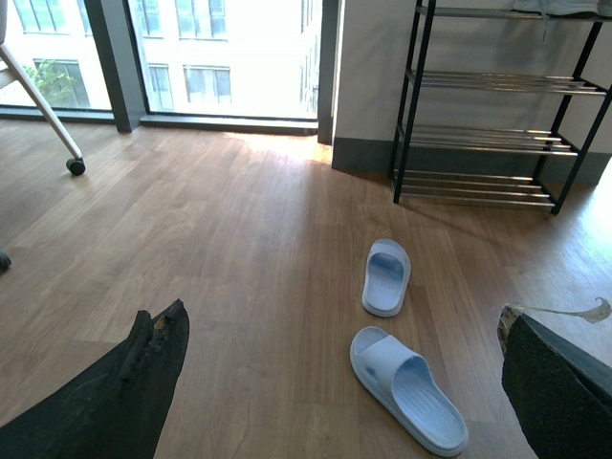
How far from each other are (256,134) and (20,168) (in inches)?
35.19

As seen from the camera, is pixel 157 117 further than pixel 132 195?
Yes

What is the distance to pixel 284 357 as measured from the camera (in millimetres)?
694

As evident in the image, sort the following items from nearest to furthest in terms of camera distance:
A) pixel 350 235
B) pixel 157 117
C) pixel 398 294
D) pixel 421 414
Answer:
pixel 421 414 → pixel 398 294 → pixel 350 235 → pixel 157 117

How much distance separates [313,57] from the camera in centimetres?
165.0

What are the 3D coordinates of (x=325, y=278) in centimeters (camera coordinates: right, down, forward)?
(4.6, 9.9, 86.8)

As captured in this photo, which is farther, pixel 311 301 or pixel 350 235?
pixel 350 235

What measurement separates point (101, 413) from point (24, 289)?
957 millimetres

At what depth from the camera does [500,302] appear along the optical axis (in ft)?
2.666

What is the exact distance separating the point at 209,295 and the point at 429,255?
1.757 feet

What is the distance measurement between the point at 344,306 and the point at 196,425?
359 millimetres

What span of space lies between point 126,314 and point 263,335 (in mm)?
284

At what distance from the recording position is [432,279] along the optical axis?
87.2 centimetres

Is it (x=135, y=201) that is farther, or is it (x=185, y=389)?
(x=135, y=201)

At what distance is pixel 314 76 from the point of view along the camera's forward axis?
5.567ft

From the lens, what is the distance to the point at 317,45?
1.623 metres

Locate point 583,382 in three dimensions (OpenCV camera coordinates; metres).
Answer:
(0.054, 0.029, 0.073)

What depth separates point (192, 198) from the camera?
1181 mm

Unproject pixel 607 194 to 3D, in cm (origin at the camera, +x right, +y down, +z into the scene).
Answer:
(99.2, -13.2, 124.0)

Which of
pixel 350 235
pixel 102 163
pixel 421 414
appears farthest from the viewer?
pixel 102 163

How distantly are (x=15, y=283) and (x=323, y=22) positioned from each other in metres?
1.273

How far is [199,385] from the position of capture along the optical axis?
0.643 metres

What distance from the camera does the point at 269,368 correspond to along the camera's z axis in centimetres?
67.3
